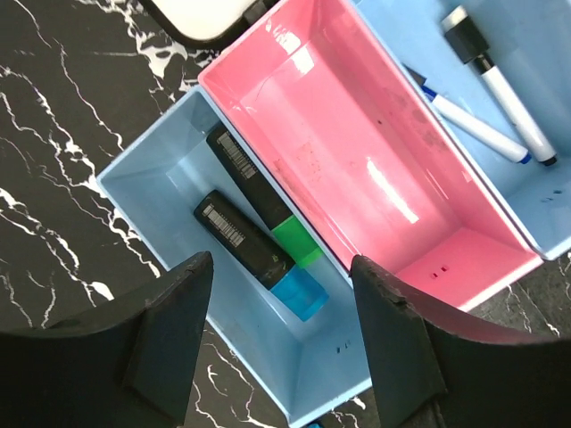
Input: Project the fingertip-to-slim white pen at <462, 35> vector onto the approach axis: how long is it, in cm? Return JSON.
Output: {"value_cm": 13.2}
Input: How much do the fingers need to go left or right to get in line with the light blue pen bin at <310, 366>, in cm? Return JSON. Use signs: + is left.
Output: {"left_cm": -1.7}
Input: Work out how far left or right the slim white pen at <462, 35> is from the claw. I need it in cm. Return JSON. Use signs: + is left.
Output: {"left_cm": -10.5}
